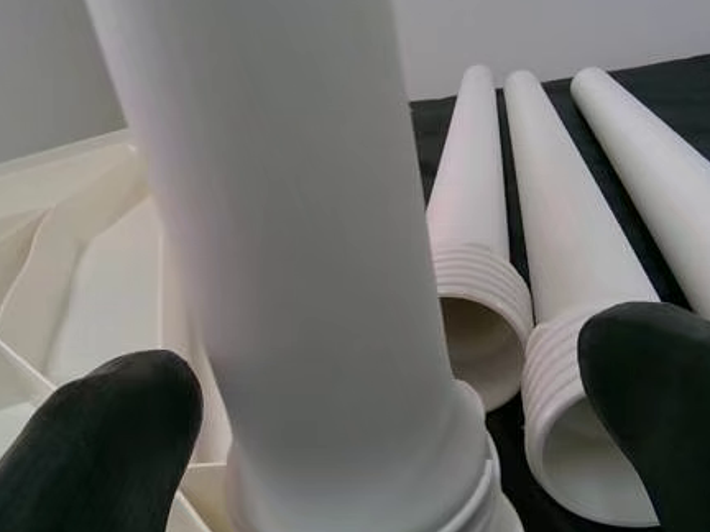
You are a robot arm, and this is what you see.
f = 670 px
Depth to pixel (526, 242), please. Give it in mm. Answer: 271mm
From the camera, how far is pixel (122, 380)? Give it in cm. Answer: 8.1cm
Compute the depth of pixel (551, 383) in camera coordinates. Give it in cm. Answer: 16.1cm
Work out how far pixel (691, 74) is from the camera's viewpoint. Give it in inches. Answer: 20.9in
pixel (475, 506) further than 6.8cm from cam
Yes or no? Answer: Yes
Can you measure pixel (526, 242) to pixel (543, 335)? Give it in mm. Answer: 96mm
